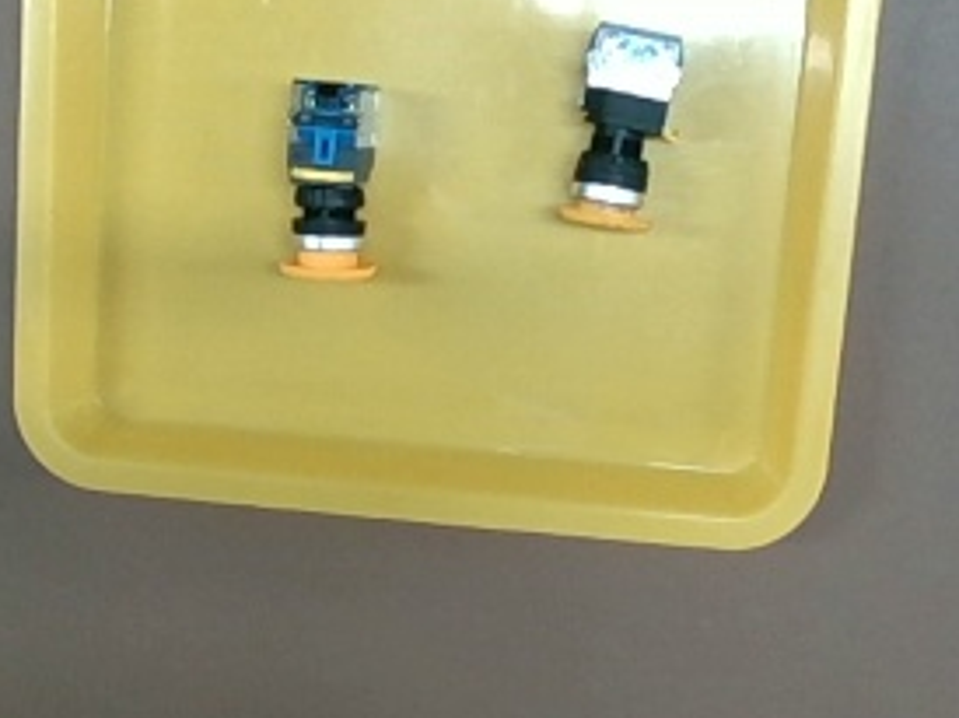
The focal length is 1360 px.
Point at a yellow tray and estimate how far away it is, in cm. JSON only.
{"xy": [544, 373], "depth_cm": 56.8}
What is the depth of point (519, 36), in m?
0.548
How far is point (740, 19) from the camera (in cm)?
54.2
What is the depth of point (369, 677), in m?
0.591
